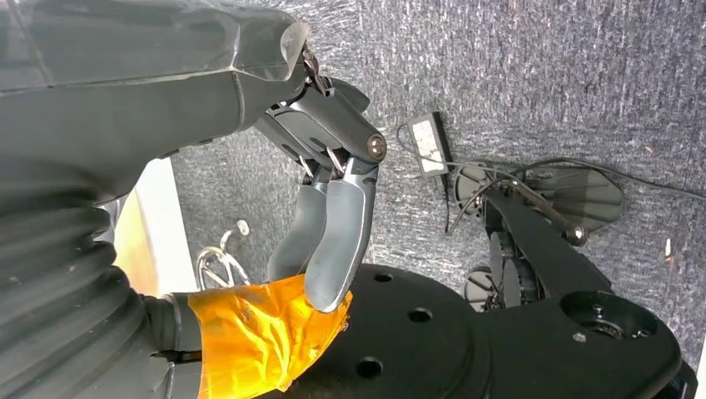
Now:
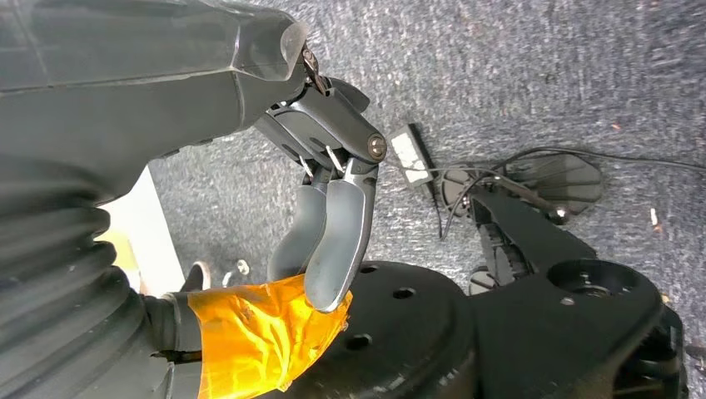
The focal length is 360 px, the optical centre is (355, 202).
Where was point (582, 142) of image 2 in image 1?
[610, 160]
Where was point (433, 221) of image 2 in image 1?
[441, 214]
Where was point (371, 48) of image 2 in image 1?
[407, 26]
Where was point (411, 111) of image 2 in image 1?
[438, 99]
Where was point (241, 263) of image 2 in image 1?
[242, 223]
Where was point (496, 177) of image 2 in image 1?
[514, 182]
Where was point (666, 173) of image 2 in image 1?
[691, 205]
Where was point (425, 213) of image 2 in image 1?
[433, 204]
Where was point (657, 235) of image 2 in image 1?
[667, 266]
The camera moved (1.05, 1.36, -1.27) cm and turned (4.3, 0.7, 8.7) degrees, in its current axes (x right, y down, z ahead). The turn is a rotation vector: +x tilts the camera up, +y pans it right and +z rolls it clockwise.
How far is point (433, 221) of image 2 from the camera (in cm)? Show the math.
In image 1: (441, 214)
Lens distortion: small
Without the rotation = (441, 214) rotated by (-4.3, -0.7, -8.7) degrees = (440, 228)
Shift in x = 440 - 433 = 7 px, too small to triangulate
Depth ≈ 74.2 cm
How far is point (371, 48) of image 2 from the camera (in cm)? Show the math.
In image 1: (407, 26)
Lens distortion: small
Without the rotation = (407, 26) rotated by (-4.3, -0.7, -8.7) degrees = (377, 53)
Shift in x = 377 - 371 = 6 px, too small to triangulate
Depth ≈ 70.6 cm
